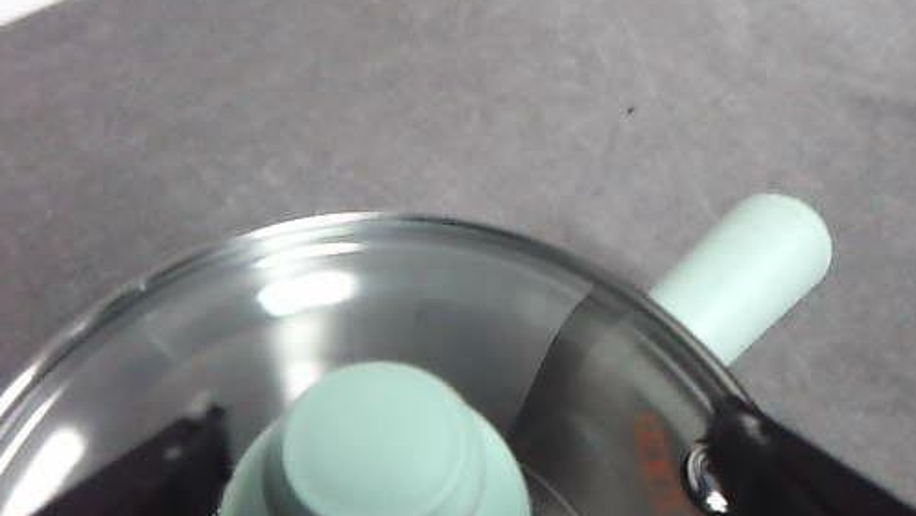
The gripper's remaining advance to be level with the lid at (660, 456) is 0.033 metres.
The left/right displacement of the lid at (660, 456) relative to the tool tip is 0.036 metres to the right.
In the wrist camera frame, the gripper points at the lid at (660, 456) by going down.
